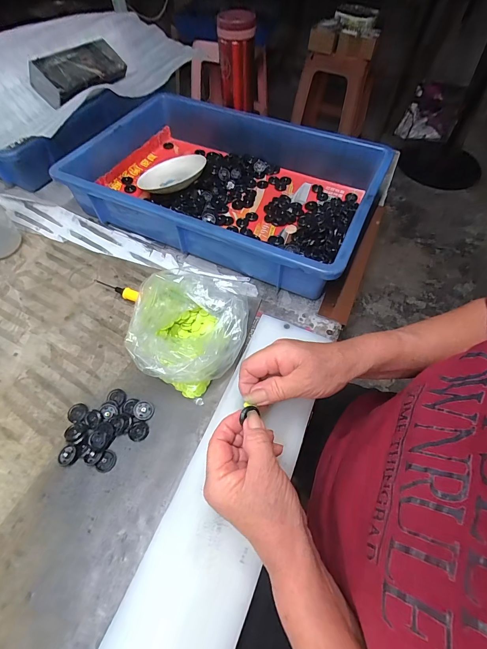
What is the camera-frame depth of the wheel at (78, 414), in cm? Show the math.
Opposite edges: (67, 412), (88, 412)
Physical size across the line of sight ≈ 2.2 cm
Size in pixels = 88 - 67 = 21 px
Focal length ≈ 310 px
Distance = focal length × physical size / size in pixels = 310 × 2.2 / 21 = 32.5 cm
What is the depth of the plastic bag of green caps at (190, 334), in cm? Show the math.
Opposite edges: (219, 276), (185, 397)
Physical size across the line of sight ≈ 14.5 cm
Size in pixels = √((219 - 185)² + (397 - 276)²) = 126 px
Distance = focal length × physical size / size in pixels = 310 × 14.5 / 126 = 35.7 cm
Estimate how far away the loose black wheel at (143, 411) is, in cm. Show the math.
Opposite edges: (133, 411), (154, 411)
Physical size across the line of sight ≈ 2.2 cm
Size in pixels = 154 - 133 = 21 px
Distance = focal length × physical size / size in pixels = 310 × 2.2 / 21 = 32.5 cm
